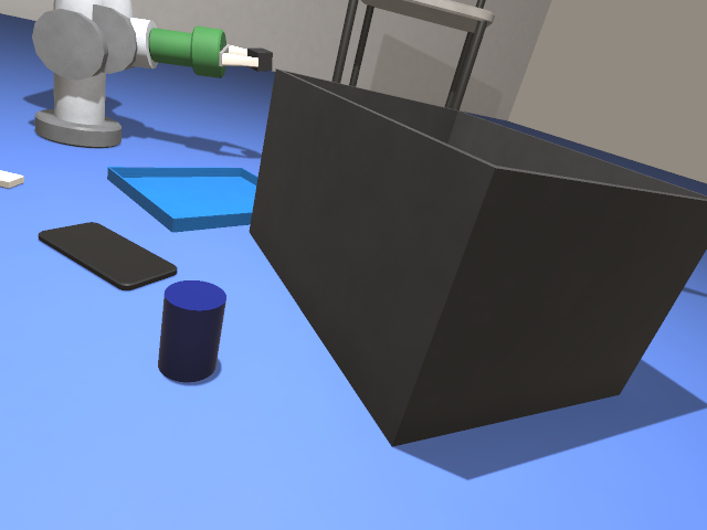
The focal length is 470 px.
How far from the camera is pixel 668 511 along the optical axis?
368 mm

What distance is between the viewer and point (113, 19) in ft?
2.536

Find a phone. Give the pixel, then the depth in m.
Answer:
[108,255], 0.496 m

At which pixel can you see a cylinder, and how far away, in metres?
(190, 330), 0.347 metres

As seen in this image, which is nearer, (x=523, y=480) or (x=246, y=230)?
(x=523, y=480)

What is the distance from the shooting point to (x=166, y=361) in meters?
0.362

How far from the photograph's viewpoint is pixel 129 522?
259mm

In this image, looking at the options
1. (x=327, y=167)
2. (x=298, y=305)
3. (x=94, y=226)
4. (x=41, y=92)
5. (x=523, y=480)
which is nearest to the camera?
(x=523, y=480)

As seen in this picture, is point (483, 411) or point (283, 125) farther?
point (283, 125)

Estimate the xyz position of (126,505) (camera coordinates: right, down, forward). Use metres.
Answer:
(-0.129, 0.137, 0.268)

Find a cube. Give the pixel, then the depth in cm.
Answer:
(262, 59), 85.0 cm

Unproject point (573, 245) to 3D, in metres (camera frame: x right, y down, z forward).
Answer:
(0.160, -0.014, 0.341)

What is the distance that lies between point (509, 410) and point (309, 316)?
211 mm

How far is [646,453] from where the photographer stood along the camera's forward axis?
428 millimetres

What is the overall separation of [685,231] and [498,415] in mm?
227

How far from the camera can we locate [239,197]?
77.9 centimetres

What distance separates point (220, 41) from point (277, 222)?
445 mm

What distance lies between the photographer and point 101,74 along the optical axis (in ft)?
2.687

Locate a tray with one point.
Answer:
(189, 194)

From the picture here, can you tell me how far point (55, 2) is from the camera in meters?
0.756

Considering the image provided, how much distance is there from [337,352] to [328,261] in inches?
3.43
